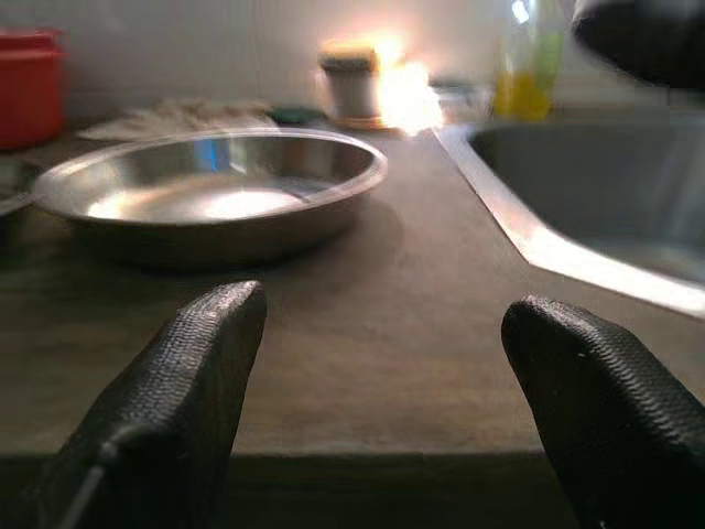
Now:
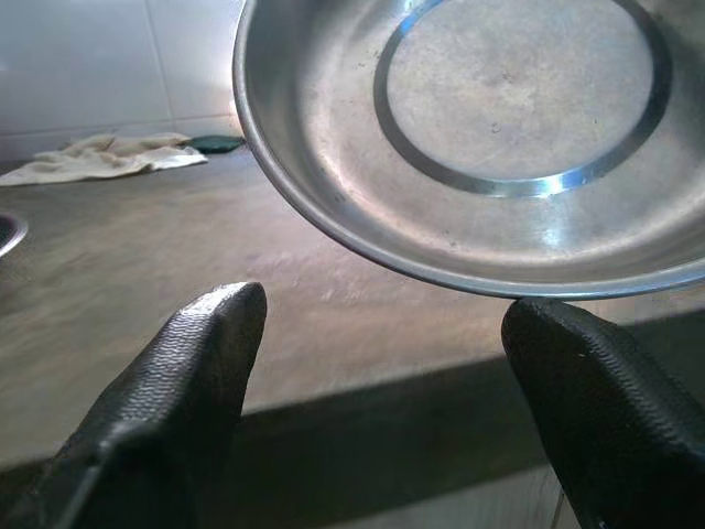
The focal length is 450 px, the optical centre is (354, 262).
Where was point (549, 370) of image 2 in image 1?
on the gripper
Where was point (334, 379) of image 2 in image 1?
[255, 438]
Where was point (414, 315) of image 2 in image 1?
[405, 362]
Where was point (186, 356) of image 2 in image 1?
on the gripper
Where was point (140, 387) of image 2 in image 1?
on the gripper
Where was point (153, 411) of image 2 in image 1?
on the gripper
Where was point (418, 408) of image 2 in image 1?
[369, 497]
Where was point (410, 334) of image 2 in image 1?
[385, 390]
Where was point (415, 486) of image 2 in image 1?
out of view
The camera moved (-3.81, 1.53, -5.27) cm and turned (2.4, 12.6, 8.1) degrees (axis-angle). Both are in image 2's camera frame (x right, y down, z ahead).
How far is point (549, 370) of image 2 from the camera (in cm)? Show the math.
Same point in image 1: it moves with the camera, so can't triangulate
Depth by eye: about 8.4 cm
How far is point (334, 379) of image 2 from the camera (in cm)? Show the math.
Same point in image 1: (255, 438)
Lens distortion: small
Without the rotation = (255, 438) rotated by (-2.4, -12.6, -8.1) degrees = (172, 494)
Disparity in x = 172 - 334 = -162 px
Pixels from centre = 172 - 354 = -182 px
Depth = (focal length * move right - pixels from centre * move ahead) / disparity = (450 * (-3.81) - (-182) * (-5.27)) / (-162) = (-1714.5 - 959.14) / (-162) = -2673.64 / (-162) = 16.5 cm
